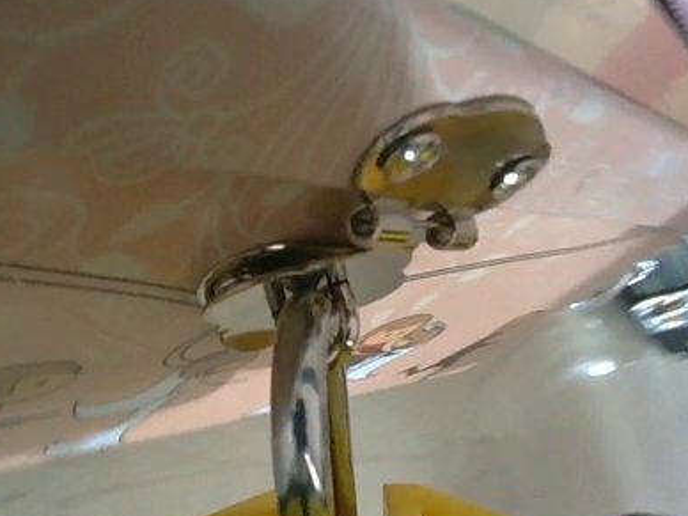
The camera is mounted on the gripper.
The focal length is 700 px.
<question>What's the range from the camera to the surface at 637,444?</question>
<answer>I'd estimate 35.9 cm.</answer>
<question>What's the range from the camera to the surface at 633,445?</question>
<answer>Estimated at 35.5 cm.</answer>
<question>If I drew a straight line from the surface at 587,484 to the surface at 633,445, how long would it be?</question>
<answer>Approximately 6.5 cm.</answer>
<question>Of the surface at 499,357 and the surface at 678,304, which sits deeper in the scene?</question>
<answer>It's the surface at 678,304.</answer>
